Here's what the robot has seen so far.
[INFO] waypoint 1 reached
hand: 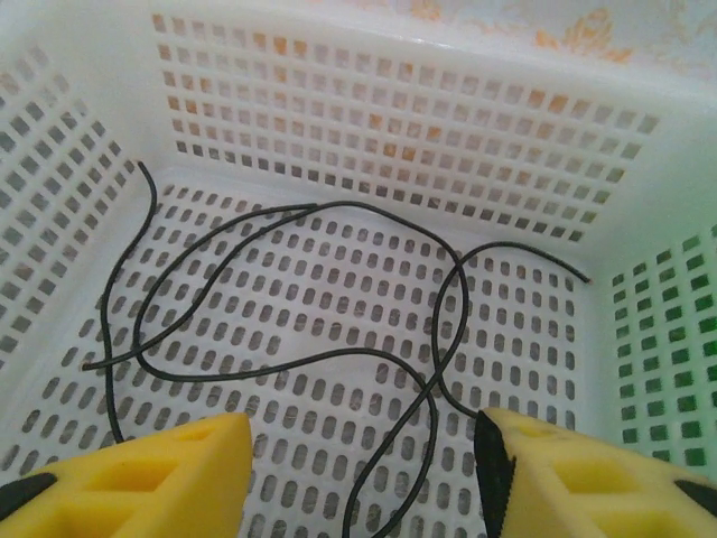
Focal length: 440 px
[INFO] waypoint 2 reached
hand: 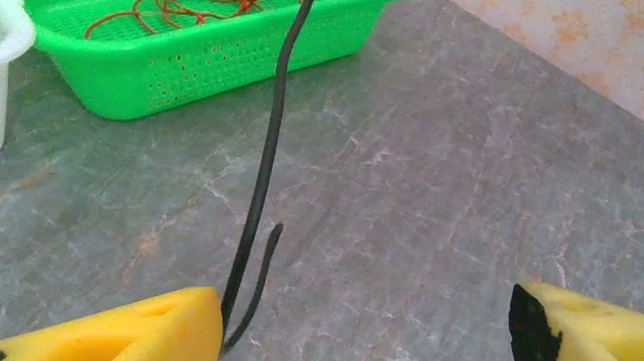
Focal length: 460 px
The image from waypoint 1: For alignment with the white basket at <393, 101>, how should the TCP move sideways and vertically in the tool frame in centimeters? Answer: 1.7 right; 5.2 up
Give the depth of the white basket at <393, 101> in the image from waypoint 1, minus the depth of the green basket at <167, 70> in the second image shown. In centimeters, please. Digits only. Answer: -12.6
